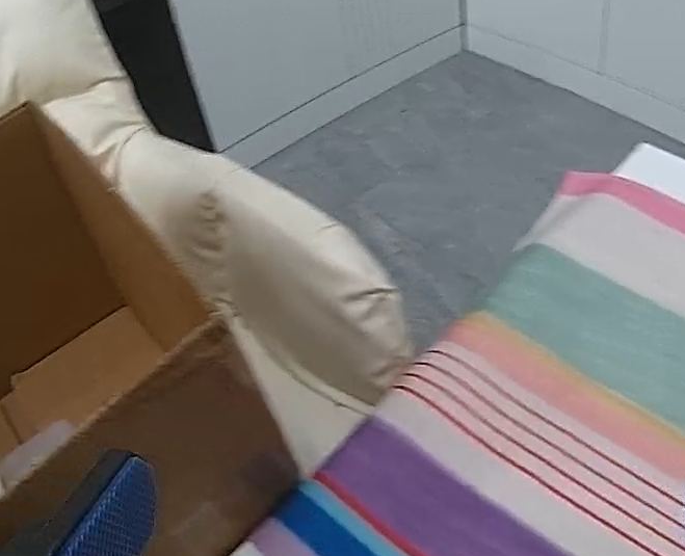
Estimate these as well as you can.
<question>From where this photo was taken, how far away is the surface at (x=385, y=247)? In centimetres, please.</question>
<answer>116.3</answer>
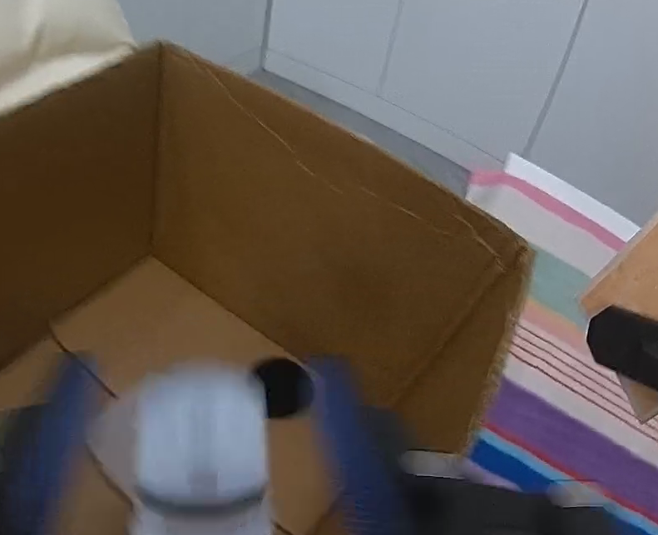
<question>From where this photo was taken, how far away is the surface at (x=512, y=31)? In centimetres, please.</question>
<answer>114.9</answer>
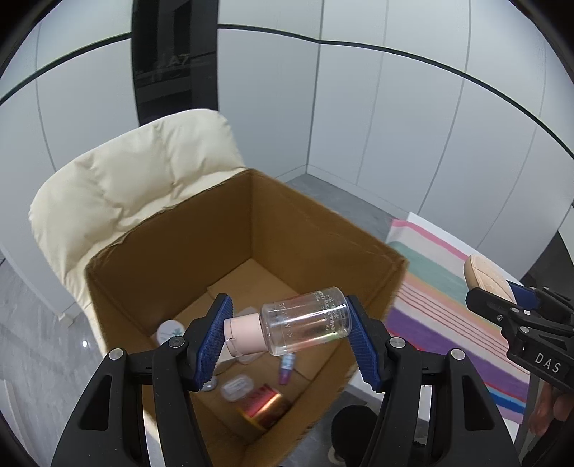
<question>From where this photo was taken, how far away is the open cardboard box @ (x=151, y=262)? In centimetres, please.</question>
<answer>26.6</answer>
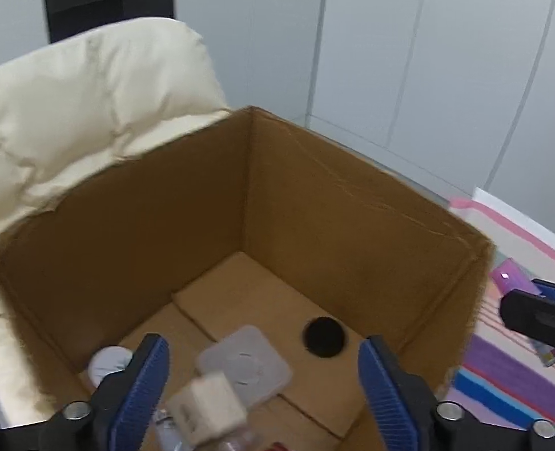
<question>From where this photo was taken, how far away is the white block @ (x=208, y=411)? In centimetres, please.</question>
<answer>26.4</answer>
